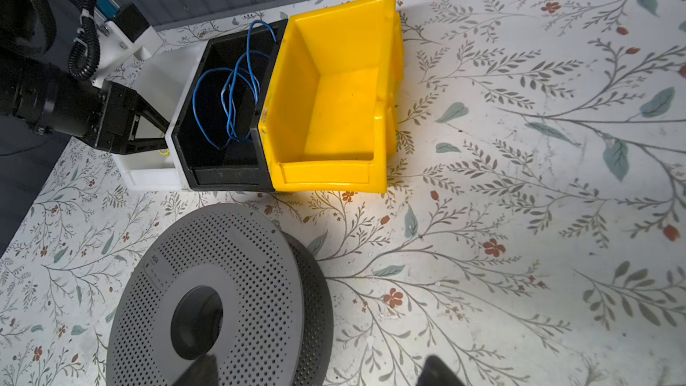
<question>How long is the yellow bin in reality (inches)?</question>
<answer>7.2in</answer>
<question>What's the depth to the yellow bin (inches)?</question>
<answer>13.9in</answer>
